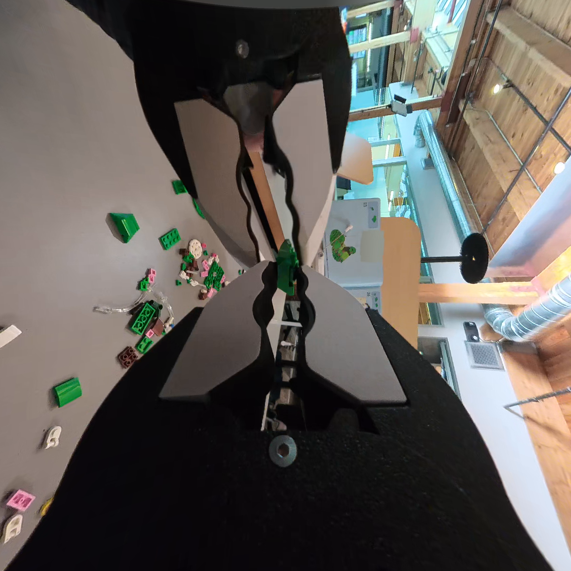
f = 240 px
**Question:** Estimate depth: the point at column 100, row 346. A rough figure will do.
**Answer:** About 0.22 m.

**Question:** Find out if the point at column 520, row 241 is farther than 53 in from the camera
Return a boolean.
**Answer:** true

